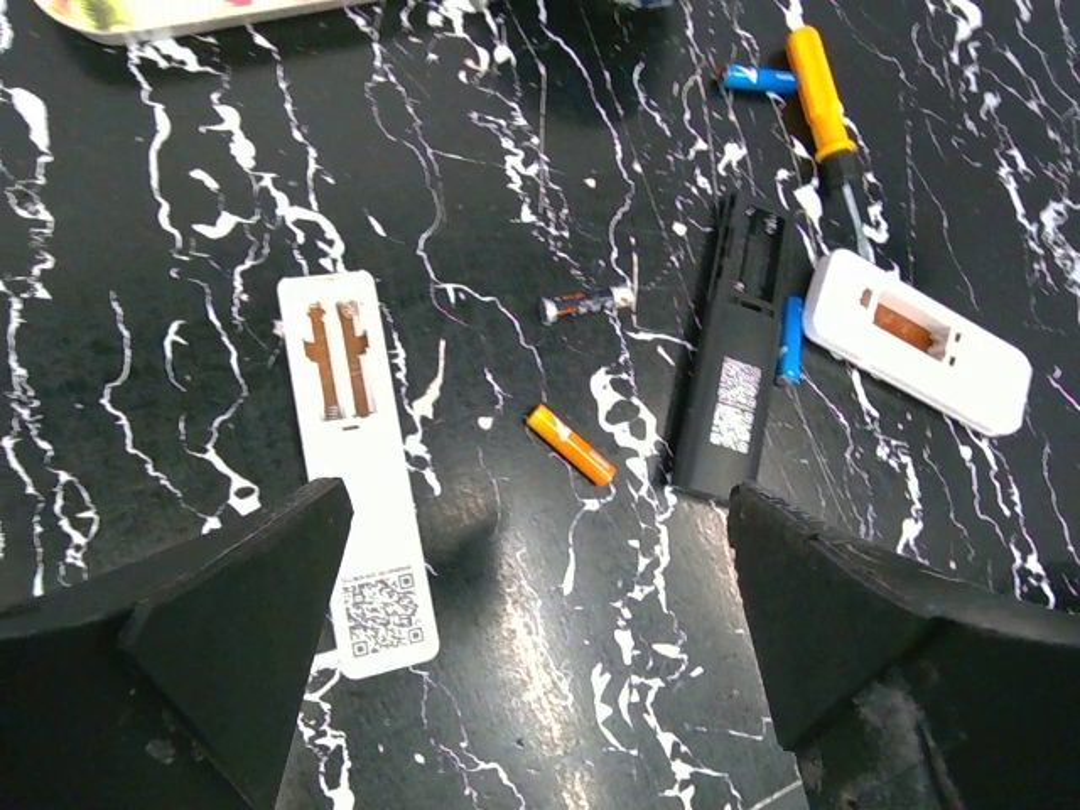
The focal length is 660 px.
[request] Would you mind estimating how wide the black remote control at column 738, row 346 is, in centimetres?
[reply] 3.8 centimetres
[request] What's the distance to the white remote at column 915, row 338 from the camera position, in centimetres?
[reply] 33.1 centimetres
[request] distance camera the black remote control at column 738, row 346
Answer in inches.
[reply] 11.8 inches
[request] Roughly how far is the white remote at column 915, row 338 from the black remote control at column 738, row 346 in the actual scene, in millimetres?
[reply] 105 millimetres
